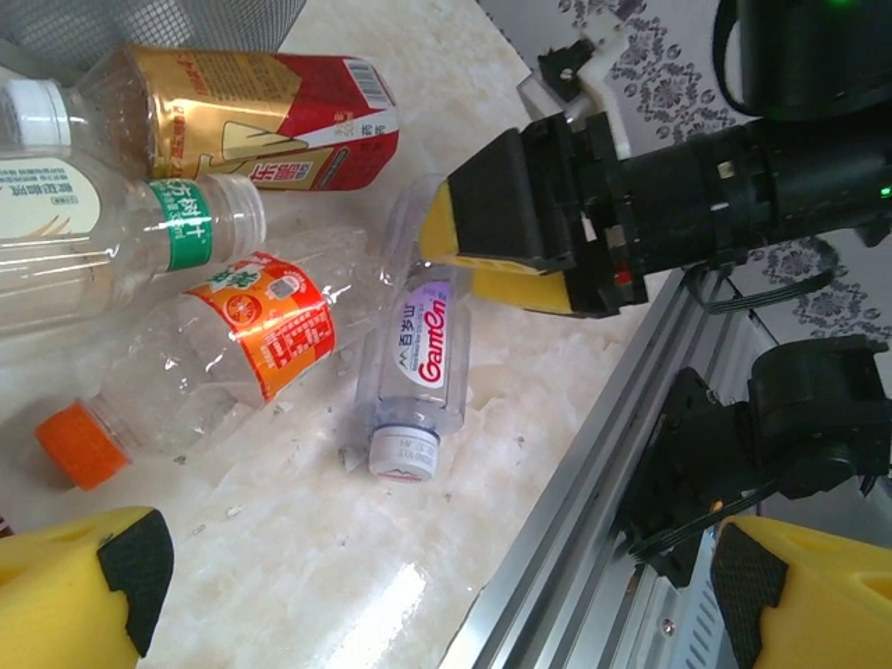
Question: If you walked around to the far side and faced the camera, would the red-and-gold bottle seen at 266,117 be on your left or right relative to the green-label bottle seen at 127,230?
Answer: left

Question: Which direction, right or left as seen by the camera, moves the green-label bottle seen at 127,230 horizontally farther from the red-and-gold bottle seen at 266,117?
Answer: left

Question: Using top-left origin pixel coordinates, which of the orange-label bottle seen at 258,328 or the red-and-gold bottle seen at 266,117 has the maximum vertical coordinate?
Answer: the orange-label bottle

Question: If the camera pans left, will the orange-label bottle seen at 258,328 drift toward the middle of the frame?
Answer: yes

